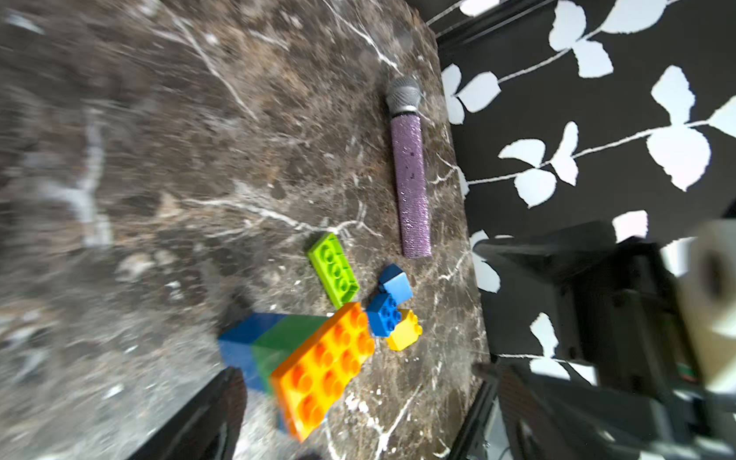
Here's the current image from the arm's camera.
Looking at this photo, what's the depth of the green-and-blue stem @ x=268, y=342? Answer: about 0.173 meters
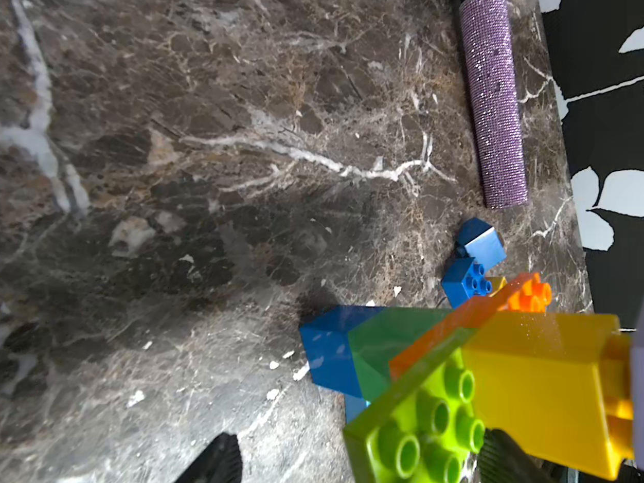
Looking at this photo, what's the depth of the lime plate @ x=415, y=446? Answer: about 0.088 meters
